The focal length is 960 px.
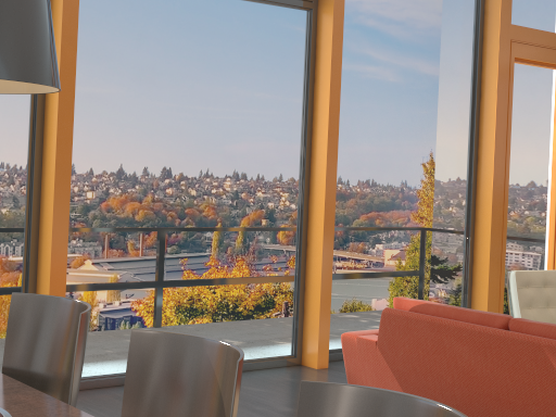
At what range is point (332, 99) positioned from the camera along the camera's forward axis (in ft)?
23.1

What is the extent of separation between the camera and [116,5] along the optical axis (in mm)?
6006

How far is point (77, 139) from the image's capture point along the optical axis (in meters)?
5.88

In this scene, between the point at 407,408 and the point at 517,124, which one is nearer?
the point at 407,408

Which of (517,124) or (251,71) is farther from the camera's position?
(517,124)

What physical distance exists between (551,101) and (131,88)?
4.48 m

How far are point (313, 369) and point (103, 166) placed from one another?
223cm

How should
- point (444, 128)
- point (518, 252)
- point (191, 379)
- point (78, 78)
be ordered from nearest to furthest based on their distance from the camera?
1. point (191, 379)
2. point (78, 78)
3. point (444, 128)
4. point (518, 252)

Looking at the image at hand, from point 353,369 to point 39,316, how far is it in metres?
2.06

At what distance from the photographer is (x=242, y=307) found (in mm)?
6858

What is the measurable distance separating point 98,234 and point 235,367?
3.67 m

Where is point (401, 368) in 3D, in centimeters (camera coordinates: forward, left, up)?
(466, -57, -75)

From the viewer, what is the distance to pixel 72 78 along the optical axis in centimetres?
561

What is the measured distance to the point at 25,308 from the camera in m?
3.28

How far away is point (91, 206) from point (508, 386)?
113 inches

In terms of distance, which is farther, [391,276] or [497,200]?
[497,200]

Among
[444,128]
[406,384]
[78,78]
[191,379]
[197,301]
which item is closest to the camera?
[191,379]

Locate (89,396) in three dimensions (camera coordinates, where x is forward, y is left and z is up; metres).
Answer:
(5.83, 1.15, -1.15)

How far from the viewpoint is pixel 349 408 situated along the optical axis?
2184 mm

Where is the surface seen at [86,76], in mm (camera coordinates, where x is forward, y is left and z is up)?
(5895, 1193, 822)

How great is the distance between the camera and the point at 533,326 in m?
4.18

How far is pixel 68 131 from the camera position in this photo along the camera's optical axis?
18.5ft

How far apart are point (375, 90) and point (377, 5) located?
2.17ft
